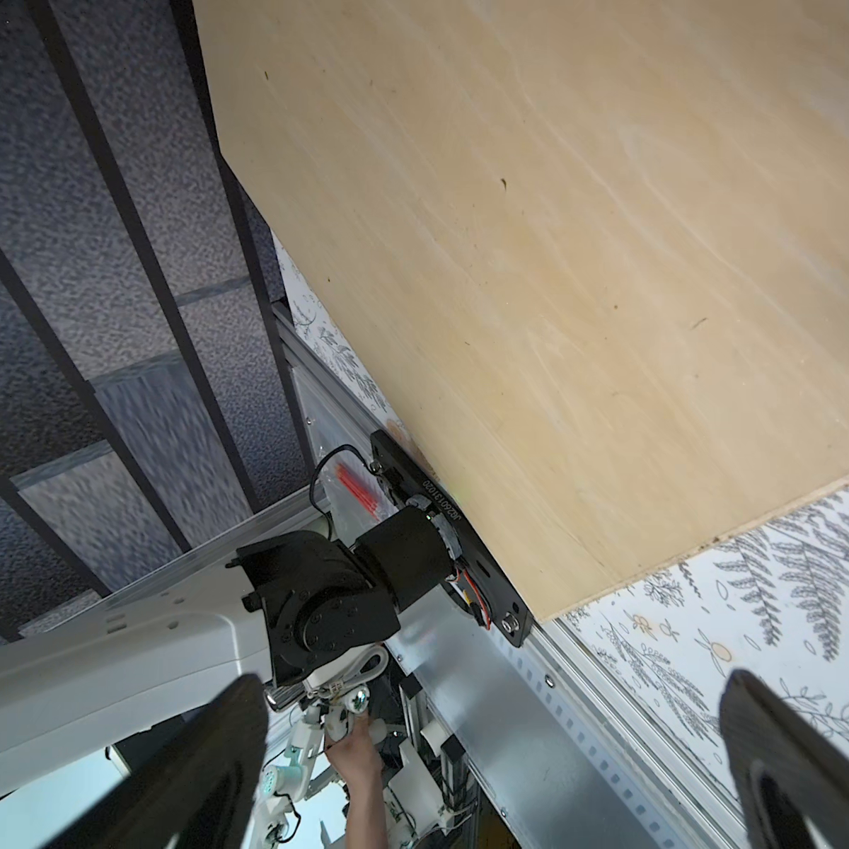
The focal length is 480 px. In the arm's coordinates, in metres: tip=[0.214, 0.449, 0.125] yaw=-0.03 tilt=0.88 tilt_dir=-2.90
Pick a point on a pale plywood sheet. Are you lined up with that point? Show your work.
Pale plywood sheet: pixel (688, 249)
Spot straight below the gripper: (749, 455)
Offset right in the image ≈ -0.037 m
Offset up in the image ≈ 0.051 m
Image right, in the arm's axes = (cos(yaw), sin(yaw)) = (cos(-0.03), sin(-0.03)) = (1.000, -0.030)
Image up, in the arm's axes = (-sin(yaw), cos(yaw)) = (0.030, 1.000)
Move = offset right × image right + offset up × image up = -0.037 × (1.000, -0.030) + 0.051 × (0.030, 1.000) = (-0.035, 0.052) m
Goal = tip + move = (0.214, 0.449) + (-0.035, 0.052) = (0.179, 0.501) m
Length of the move = √((-0.035)² + 0.052²) = 0.063 m
Lined up (within 0.02 m)? 0.063 ≥ 0.02, so no
